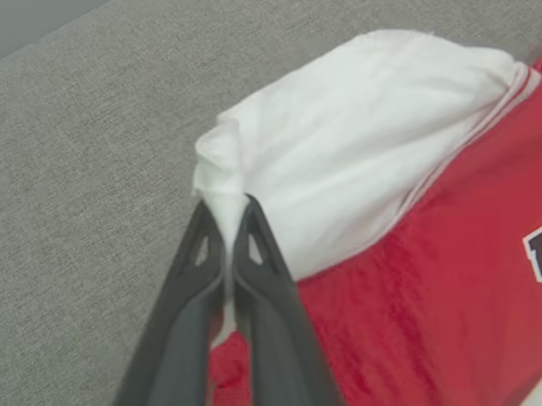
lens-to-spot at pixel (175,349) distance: 6.6 centimetres
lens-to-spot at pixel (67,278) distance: 19.8 centimetres
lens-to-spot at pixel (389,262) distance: 20.2 centimetres
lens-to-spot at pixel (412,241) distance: 20.5 centimetres
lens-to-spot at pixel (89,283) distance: 19.7 centimetres
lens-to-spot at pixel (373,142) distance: 13.0 centimetres
